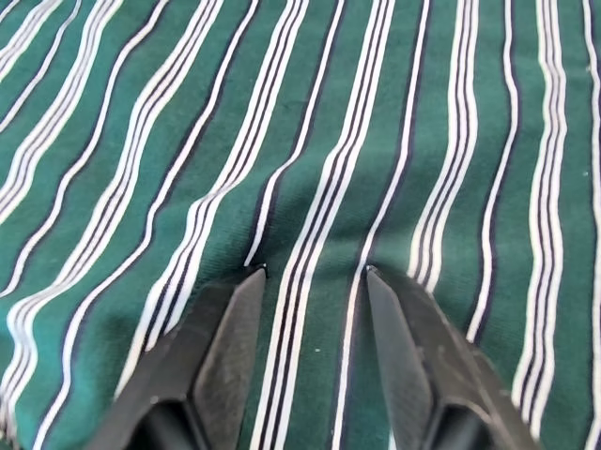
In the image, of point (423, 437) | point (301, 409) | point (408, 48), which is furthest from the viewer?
point (408, 48)

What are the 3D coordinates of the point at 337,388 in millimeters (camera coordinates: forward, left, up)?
(90, -10, -46)

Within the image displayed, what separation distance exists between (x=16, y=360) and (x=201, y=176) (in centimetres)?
8.2

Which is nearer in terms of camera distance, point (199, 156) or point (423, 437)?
point (423, 437)

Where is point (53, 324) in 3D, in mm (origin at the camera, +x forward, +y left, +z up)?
(86, 77, -25)

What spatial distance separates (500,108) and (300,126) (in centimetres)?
8.0

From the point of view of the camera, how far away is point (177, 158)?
0.107 meters

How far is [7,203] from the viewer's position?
10.9cm

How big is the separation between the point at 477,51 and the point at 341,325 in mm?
129

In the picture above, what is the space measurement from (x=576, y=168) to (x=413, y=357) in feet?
0.346

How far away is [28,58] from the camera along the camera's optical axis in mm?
127

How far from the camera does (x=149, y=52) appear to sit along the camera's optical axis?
126mm

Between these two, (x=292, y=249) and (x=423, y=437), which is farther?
(x=292, y=249)

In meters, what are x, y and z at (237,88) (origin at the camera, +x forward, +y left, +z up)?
(0.120, 0.029, 0.066)

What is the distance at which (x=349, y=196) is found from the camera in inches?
3.98

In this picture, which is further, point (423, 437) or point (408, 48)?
point (408, 48)

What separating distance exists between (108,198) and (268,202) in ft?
0.198

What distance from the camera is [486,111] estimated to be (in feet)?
0.369

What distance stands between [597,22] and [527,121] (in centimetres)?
7.2

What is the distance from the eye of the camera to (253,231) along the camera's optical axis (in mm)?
96

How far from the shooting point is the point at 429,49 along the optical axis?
0.122 meters

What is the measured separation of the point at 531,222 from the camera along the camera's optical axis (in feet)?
0.336

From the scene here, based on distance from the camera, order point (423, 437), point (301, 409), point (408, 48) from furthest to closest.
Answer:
1. point (408, 48)
2. point (301, 409)
3. point (423, 437)
